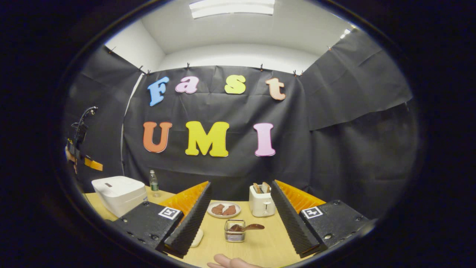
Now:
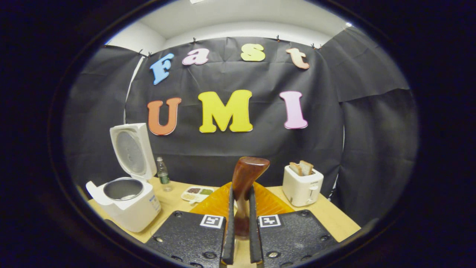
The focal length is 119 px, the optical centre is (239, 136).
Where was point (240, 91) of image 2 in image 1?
[219, 122]
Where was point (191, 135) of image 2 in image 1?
[178, 155]
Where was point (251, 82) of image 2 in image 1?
[230, 114]
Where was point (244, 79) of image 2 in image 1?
[225, 111]
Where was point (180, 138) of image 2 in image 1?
[169, 157]
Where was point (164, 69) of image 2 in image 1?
[160, 92]
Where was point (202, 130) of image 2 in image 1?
[187, 152]
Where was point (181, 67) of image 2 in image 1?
[174, 93]
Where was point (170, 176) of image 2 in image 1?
[160, 186]
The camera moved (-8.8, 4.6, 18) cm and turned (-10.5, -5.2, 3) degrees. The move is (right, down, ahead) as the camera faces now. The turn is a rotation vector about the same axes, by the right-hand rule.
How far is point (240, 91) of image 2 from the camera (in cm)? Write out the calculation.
Same point in image 1: (219, 122)
Lens distortion: too large to triangulate
Depth ≈ 76.3 cm
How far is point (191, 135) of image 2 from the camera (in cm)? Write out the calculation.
Same point in image 1: (178, 155)
Lens distortion: too large to triangulate
Depth ≈ 75.8 cm
